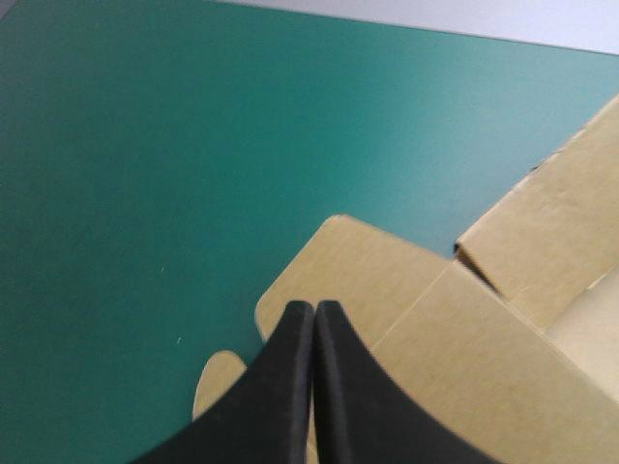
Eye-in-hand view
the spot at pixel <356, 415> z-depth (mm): 72
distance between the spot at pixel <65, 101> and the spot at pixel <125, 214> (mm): 239
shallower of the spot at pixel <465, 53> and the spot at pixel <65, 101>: spot at pixel <465, 53>
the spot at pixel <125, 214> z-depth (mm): 561
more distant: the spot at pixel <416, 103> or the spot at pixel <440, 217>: spot at pixel <416, 103>
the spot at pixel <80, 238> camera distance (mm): 559
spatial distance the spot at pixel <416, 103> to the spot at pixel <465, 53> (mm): 88
